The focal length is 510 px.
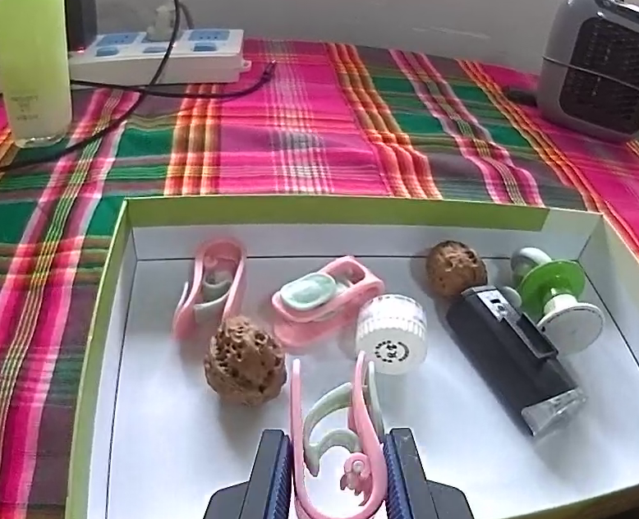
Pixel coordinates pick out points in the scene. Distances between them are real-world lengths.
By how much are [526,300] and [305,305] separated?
0.344 ft

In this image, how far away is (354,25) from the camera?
1.849ft

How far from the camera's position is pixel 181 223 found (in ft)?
0.709

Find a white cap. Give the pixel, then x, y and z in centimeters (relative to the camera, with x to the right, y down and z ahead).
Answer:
(391, 333), at (2.6, 2.7, 17.9)

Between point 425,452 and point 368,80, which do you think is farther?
point 368,80

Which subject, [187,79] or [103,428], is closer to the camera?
[103,428]

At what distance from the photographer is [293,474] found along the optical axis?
0.105 metres

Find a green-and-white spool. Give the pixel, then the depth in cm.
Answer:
(558, 294), 20.4 cm

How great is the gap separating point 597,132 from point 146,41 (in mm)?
413

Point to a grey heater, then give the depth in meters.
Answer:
[601, 66], 0.372 meters

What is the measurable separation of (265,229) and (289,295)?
4.7 centimetres

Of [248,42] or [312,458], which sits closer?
[312,458]

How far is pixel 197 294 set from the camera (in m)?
0.193

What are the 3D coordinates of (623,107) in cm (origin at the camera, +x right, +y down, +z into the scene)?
(27.6, -14.7, 39.1)

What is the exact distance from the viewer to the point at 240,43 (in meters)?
0.395

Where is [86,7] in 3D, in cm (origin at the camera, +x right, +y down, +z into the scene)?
(-19.7, -21.9, 36.0)

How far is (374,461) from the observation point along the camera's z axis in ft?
0.346

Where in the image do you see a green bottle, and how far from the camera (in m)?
(29, 35), 0.254 m

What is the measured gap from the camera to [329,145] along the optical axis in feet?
1.033

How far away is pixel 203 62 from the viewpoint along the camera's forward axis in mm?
377

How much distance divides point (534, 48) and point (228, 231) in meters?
0.568

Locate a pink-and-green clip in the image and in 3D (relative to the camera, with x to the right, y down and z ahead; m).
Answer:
(336, 455), at (0.004, 0.046, 0.113)
